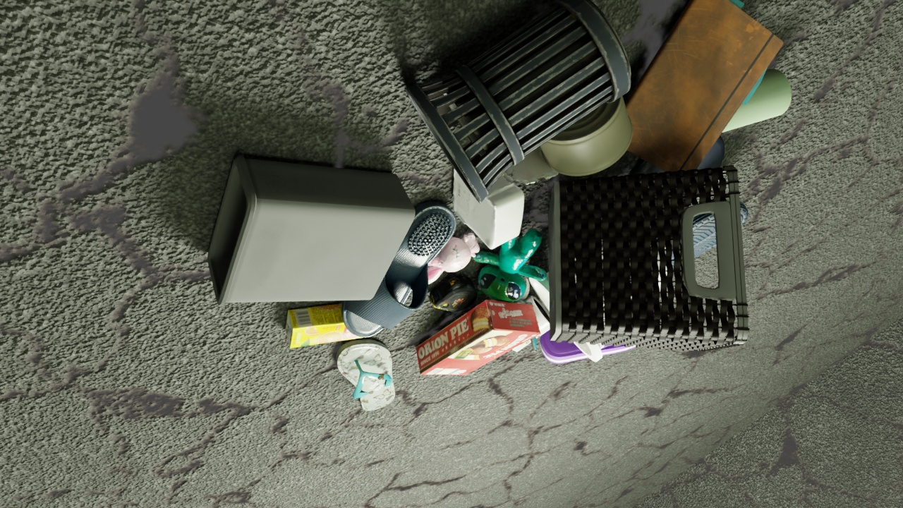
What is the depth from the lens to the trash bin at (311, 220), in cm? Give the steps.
Edge pixels: (213, 228), (409, 228)
True size across the line of sight ≈ 26.1 cm
Size in pixels = 409 − 213 = 196 px
Focal length ≈ 650 px
Depth = focal length × true size / size in pixels = 650 × 26.1 / 196 = 86.6 cm
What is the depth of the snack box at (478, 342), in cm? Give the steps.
Edge pixels: (418, 365), (533, 308)
True size across the line of sight ≈ 23.9 cm
Size in pixels = √((533 − 418)² + (365 − 308)²) = 128 px
Depth = focal length × true size / size in pixels = 650 × 23.9 / 128 = 121.4 cm
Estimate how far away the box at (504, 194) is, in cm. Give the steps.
Edge pixels: (452, 202), (557, 173)
True size across the line of sight ≈ 15.8 cm
Size in pixels = √((557 − 452)² + (202 − 173)²) = 109 px
Depth = focal length × true size / size in pixels = 650 × 15.8 / 109 = 94.2 cm
